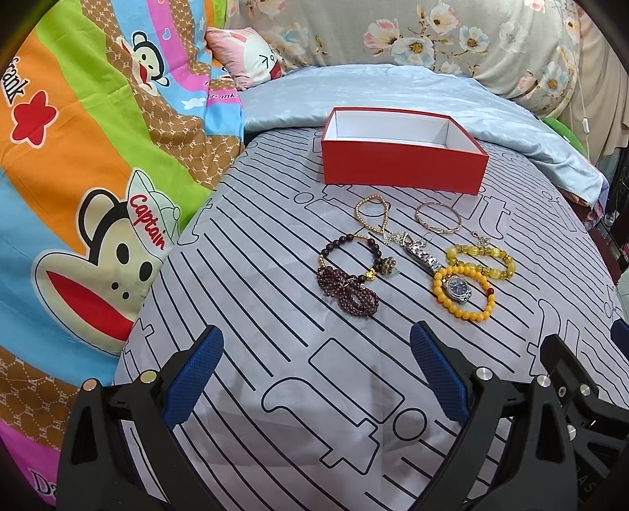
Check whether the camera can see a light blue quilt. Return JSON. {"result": true}
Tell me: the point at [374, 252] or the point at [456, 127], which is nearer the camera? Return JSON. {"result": "point at [374, 252]"}
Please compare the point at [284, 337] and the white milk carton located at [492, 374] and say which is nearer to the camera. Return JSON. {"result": null}
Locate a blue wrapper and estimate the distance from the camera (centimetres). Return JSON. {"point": null, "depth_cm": null}
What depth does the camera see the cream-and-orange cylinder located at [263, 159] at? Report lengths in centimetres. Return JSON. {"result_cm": null}
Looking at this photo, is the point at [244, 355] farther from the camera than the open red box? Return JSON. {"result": false}
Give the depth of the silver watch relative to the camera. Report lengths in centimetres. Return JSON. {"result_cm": 19.6}
